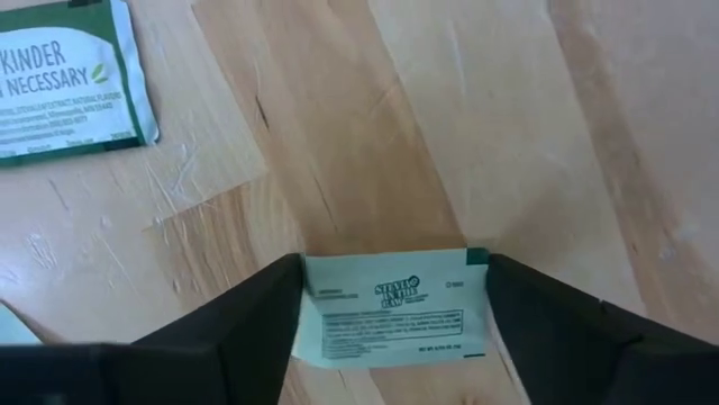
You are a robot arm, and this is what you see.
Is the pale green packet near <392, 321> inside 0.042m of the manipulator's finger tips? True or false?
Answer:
True.
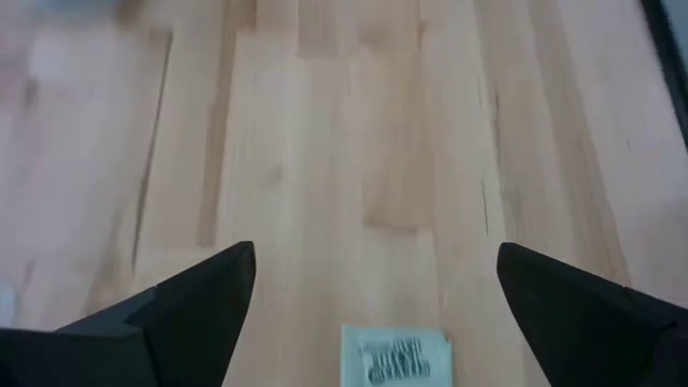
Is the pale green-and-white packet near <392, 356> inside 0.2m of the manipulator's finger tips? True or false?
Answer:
True.
